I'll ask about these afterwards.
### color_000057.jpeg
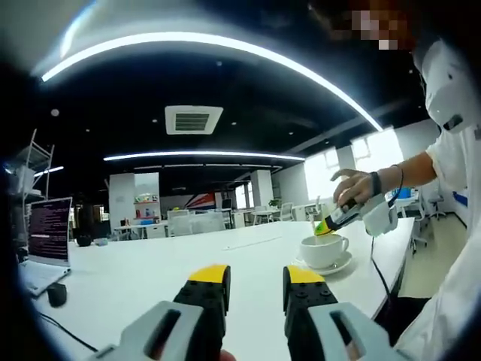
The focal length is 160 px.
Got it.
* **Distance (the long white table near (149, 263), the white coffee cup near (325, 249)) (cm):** 55
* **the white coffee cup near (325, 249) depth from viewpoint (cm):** 30
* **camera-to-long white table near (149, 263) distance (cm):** 44
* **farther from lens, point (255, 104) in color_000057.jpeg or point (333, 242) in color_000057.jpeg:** point (255, 104) in color_000057.jpeg
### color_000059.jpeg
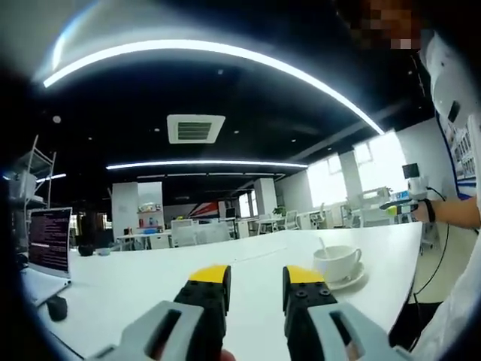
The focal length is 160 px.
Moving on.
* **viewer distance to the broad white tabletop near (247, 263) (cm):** 57
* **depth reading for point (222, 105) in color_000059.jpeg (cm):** 233
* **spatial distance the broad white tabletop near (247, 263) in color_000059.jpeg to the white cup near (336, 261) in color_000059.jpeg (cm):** 38
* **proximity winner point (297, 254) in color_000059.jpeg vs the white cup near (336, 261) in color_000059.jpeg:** white cup near (336, 261) in color_000059.jpeg
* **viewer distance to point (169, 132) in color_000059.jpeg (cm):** 242
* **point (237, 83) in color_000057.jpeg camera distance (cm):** 200
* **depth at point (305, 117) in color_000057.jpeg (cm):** 318
